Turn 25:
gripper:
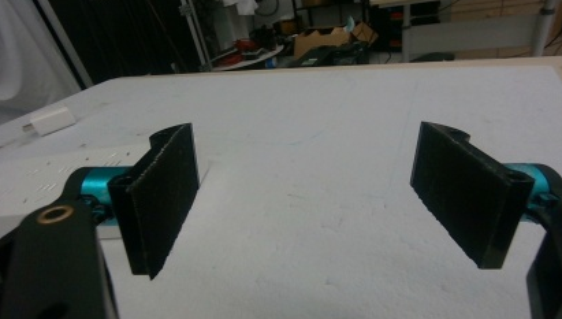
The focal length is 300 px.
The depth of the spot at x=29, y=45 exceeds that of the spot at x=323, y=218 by 120.4 centimeters.
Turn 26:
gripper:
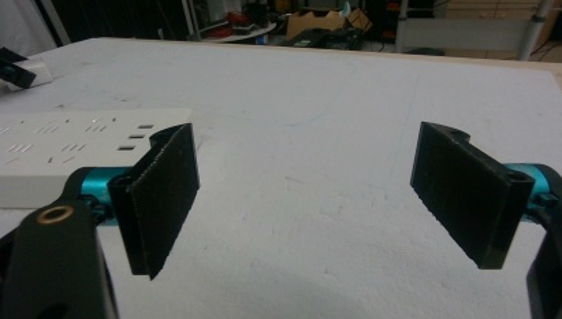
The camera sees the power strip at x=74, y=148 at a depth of 20.2 centimeters.
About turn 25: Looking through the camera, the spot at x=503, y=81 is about 29.5 centimeters away.
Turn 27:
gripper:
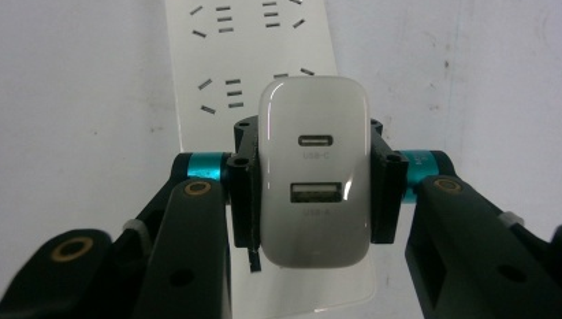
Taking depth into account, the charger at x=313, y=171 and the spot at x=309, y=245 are 2.4 centimeters apart.
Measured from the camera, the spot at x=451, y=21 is 20.0 centimeters away.
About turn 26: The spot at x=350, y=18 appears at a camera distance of 239.2 centimeters.
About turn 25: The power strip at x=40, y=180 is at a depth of 24.3 centimeters.
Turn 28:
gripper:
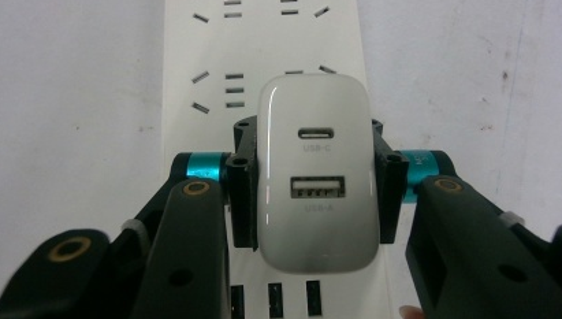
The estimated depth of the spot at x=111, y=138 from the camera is 15.0 centimeters.
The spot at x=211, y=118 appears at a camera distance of 12.1 centimeters.
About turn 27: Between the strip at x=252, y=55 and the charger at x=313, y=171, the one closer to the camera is the charger.
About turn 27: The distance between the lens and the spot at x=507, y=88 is 19.6 centimeters.
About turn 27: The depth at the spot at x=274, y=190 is 9.3 centimeters.
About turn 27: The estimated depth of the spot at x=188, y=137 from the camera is 14.7 centimeters.
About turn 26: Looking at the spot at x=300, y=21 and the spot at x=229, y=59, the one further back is the spot at x=300, y=21.
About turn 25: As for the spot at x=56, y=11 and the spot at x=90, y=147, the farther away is the spot at x=56, y=11.
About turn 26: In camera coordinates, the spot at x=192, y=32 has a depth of 262.6 centimeters.
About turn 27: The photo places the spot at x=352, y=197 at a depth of 9.3 centimeters.
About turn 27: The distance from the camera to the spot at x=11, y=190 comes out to 16.6 centimeters.
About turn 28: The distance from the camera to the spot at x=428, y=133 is 15.1 centimeters.
